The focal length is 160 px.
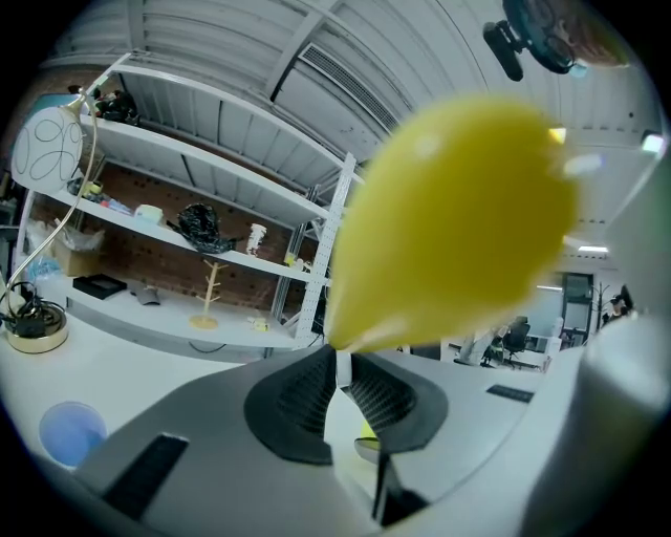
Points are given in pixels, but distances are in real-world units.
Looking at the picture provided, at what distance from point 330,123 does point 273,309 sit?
6.411ft

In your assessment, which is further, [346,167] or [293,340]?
[346,167]

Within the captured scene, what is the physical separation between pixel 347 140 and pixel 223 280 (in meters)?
1.896

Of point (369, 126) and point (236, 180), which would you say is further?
point (369, 126)

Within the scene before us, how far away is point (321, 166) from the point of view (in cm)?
111.9

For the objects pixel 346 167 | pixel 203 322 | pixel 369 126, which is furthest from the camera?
pixel 369 126

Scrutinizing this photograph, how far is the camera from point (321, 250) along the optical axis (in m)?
0.996

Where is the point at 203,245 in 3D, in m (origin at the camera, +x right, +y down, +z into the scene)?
(-0.600, -0.092, 0.580)

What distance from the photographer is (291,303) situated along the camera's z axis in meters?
1.529

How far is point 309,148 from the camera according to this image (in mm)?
944

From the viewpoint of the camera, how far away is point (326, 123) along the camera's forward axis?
1.306 metres

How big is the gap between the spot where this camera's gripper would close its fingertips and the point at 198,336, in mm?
852

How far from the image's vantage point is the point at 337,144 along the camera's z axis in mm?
1579

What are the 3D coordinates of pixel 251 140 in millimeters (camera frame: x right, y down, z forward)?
(-653, -949, 909)

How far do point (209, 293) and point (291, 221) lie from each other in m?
0.857

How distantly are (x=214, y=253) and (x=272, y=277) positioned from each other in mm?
850

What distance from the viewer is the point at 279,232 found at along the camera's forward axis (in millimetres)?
1440

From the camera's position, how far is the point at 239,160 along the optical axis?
1.124 meters

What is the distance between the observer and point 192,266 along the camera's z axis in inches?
40.03

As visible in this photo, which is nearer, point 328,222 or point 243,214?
point 328,222

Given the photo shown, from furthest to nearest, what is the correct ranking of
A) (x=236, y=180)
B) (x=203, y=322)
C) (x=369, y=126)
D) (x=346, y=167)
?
(x=369, y=126) → (x=346, y=167) → (x=236, y=180) → (x=203, y=322)

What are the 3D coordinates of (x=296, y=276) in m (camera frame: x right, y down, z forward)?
(-0.245, 0.058, 0.902)

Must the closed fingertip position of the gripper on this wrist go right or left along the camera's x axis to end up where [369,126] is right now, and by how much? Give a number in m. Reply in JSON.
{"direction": "right", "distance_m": 0.314}

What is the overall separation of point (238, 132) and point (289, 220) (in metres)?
0.811

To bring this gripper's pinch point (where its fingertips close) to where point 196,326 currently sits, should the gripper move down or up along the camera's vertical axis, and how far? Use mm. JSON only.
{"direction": "down", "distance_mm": 253}

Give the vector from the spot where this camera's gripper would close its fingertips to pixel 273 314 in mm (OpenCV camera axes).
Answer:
(-605, 384, 1247)

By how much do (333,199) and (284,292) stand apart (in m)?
0.929
